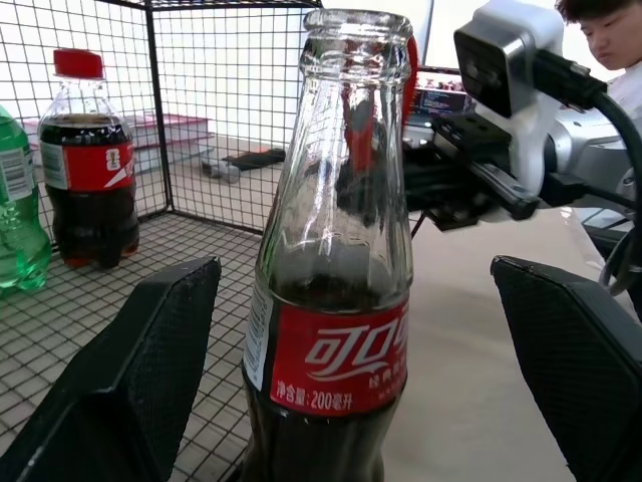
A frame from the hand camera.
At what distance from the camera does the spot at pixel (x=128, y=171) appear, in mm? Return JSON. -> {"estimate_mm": 321}
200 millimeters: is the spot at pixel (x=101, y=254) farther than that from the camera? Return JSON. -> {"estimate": true}
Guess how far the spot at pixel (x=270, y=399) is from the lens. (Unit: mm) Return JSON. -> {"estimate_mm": 117}
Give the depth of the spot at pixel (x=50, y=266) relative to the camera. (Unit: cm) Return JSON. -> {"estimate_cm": 32.0}
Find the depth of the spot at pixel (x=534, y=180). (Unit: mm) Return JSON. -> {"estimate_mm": 218}
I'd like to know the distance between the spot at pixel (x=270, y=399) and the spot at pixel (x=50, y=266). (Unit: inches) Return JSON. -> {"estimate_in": 11.5}
